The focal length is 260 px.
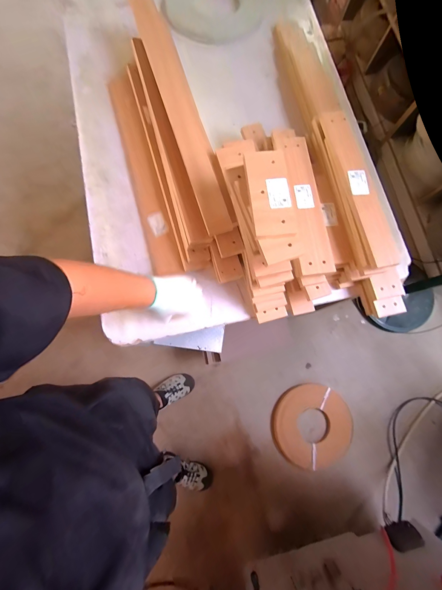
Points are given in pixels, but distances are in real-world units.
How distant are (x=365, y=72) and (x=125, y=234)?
1.95m

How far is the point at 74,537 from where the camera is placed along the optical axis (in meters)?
0.25

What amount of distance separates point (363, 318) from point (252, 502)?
1.11 meters

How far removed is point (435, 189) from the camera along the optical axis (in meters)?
1.35

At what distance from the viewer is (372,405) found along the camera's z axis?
4.495 feet

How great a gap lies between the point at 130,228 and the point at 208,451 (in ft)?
3.55

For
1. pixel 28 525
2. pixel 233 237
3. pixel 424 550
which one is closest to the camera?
pixel 28 525

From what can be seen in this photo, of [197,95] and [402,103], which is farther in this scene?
[402,103]

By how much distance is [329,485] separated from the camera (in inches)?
52.14

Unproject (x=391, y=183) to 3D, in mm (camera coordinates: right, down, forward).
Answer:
(1042, -683, 1575)

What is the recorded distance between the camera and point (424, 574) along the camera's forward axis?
2.904 feet

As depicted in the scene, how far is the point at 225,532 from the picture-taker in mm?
1240

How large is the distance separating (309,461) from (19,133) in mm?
2365

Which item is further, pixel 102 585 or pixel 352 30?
pixel 352 30

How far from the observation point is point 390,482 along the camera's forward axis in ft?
4.10

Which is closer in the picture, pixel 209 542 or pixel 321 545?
pixel 321 545

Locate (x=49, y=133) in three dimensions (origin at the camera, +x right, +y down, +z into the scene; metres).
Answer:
(-1.009, -0.949, 1.519)

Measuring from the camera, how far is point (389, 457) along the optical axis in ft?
4.29

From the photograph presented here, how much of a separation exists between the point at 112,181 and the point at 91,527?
75.6 centimetres

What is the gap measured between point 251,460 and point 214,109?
1.43m

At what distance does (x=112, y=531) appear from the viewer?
0.938ft

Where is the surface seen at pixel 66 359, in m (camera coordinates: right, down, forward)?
(-0.761, 0.317, 1.274)

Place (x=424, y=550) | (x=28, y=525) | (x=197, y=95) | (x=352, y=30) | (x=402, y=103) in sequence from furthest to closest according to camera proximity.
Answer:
(x=352, y=30)
(x=402, y=103)
(x=424, y=550)
(x=197, y=95)
(x=28, y=525)
